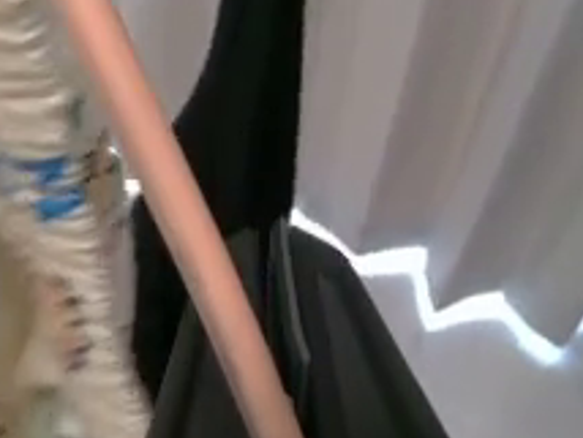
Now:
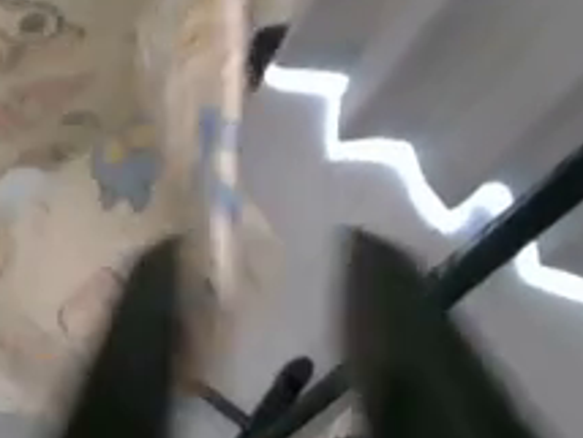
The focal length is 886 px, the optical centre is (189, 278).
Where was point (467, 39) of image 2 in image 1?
[521, 182]
